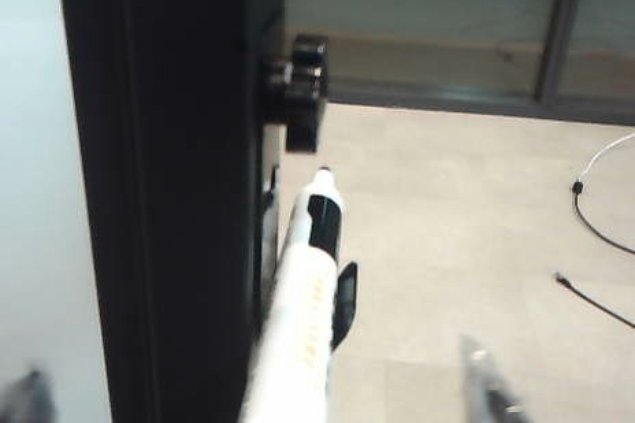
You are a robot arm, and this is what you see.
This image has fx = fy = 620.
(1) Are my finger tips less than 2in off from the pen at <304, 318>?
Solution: yes
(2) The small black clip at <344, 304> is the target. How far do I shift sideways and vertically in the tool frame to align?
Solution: right 0.6in; down 0.8in
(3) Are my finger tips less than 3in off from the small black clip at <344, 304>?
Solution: yes
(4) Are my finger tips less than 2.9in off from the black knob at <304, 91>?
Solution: yes
